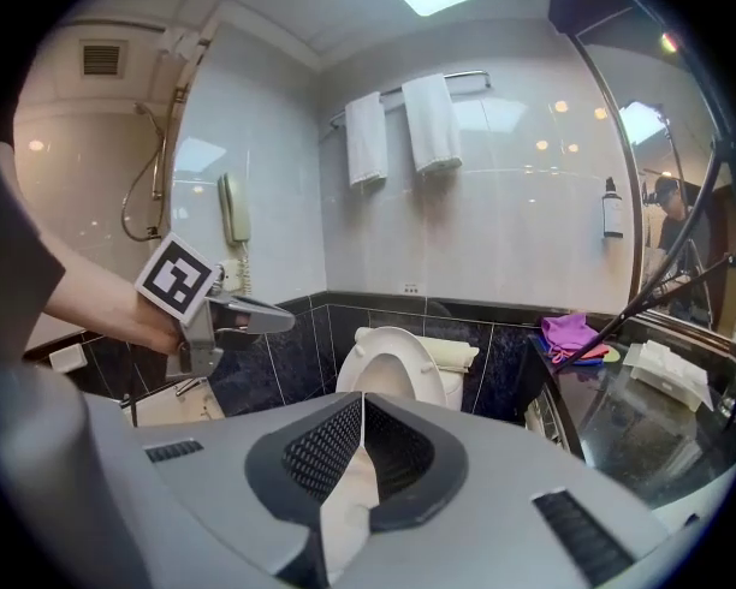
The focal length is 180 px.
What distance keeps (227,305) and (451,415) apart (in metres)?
0.224

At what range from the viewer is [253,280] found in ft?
1.762

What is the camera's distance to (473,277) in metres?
0.525

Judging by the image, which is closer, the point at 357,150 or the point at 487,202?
the point at 487,202

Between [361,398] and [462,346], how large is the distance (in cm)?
52.9

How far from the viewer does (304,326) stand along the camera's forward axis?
2.440ft

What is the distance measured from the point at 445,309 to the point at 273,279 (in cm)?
60.8

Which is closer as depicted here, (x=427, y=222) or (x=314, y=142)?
(x=427, y=222)

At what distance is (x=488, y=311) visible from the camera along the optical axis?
51.2cm

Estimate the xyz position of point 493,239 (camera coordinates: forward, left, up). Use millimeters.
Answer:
(471, -373, 165)

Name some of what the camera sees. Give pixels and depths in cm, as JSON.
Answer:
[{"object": "upright seat", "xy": [416, 357], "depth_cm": 46.3}]

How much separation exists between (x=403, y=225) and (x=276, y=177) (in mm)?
497

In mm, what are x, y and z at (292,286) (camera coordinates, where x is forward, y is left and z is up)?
(680, 294, 32)

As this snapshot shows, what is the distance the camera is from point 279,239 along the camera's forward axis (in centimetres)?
61.1

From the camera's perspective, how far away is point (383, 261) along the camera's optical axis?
0.672m

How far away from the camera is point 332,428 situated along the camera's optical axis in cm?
7.7

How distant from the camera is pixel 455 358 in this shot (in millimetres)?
506
